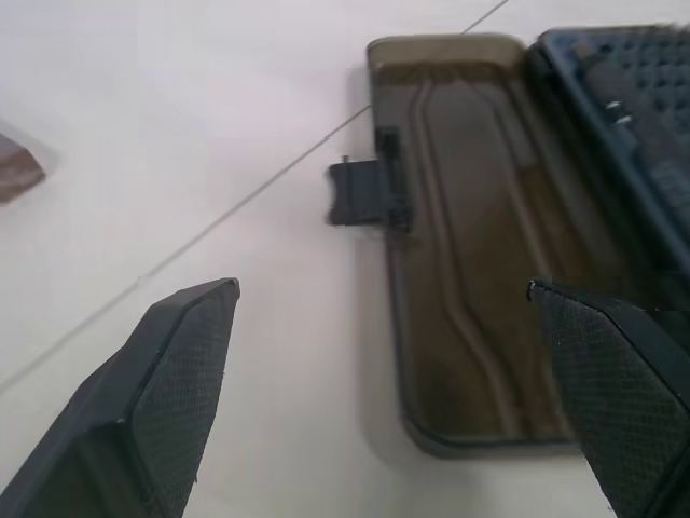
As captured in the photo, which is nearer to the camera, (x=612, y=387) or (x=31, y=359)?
(x=612, y=387)

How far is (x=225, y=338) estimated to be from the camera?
94mm

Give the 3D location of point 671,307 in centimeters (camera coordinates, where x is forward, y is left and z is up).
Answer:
(12.8, -10.0, -1.4)

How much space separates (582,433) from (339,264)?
0.284 ft

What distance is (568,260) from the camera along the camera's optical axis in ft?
0.482

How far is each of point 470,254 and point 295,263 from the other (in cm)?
6.0

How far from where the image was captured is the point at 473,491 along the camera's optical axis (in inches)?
4.06

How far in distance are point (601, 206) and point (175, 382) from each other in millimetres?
159

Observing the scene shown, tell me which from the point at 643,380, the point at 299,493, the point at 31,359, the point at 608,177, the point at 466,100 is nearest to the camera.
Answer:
the point at 643,380

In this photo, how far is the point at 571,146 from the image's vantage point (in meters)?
0.178

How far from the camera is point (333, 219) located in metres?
0.157

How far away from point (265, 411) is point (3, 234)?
0.127 metres

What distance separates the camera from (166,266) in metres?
0.148

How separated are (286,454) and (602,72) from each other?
19.3 cm

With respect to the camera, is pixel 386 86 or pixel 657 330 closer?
pixel 657 330

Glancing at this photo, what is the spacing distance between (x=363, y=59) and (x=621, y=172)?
0.444 ft

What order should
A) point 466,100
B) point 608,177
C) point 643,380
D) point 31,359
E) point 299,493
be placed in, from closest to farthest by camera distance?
point 643,380 < point 299,493 < point 31,359 < point 608,177 < point 466,100

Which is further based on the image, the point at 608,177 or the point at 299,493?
the point at 608,177

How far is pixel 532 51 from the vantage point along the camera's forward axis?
0.205 meters

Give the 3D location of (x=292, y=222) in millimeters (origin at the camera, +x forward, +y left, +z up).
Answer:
(157, 19, 14)

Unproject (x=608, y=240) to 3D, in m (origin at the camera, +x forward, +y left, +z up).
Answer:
(0.151, -0.094, 0.007)

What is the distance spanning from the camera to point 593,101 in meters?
0.171

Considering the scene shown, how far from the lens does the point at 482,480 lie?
104 millimetres
